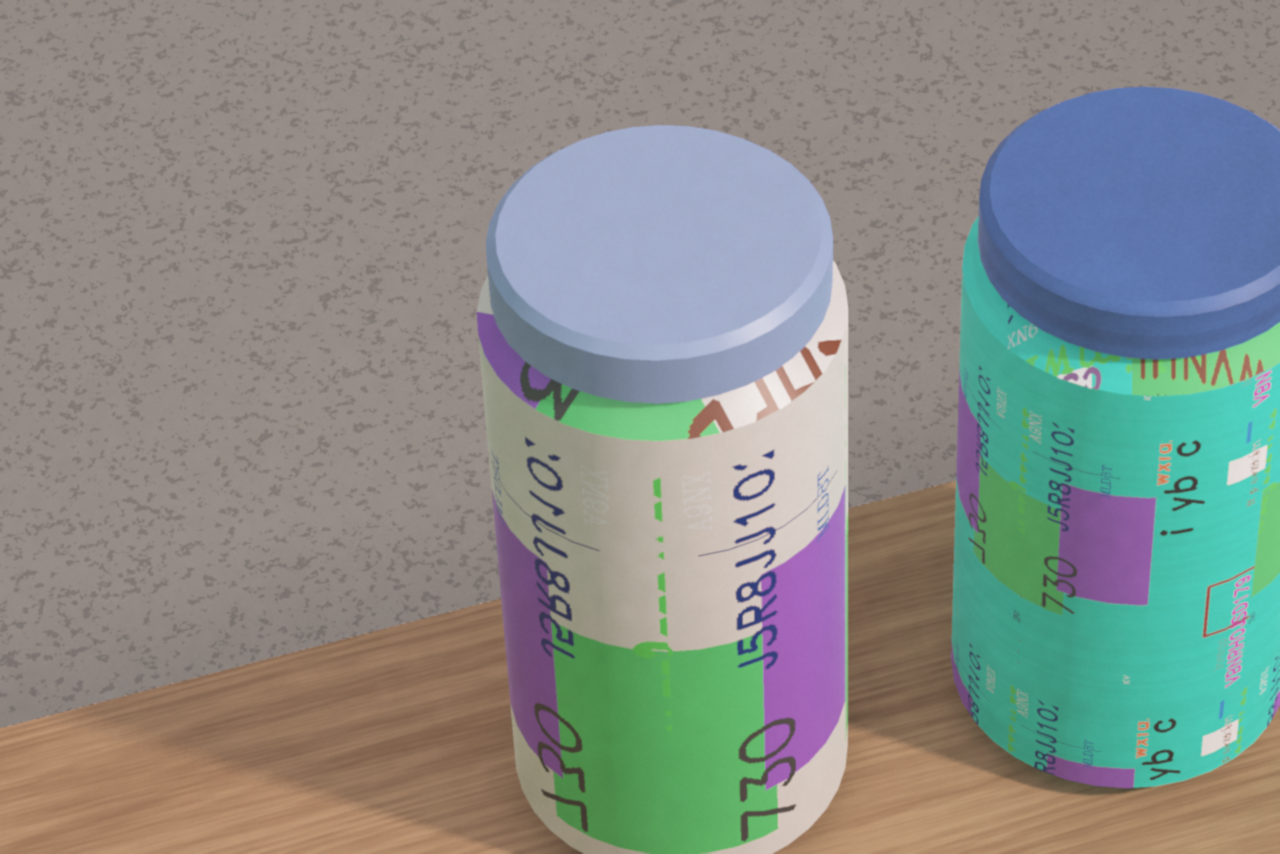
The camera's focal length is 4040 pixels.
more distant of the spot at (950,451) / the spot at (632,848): The spot at (950,451)
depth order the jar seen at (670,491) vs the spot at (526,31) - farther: The spot at (526,31)
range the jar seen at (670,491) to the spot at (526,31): 1.74 m
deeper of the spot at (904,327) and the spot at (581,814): The spot at (904,327)
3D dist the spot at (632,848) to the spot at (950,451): 1.39 m
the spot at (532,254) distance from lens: 0.76 m
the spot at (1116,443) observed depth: 0.78 m
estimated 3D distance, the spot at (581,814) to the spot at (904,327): 1.46 m
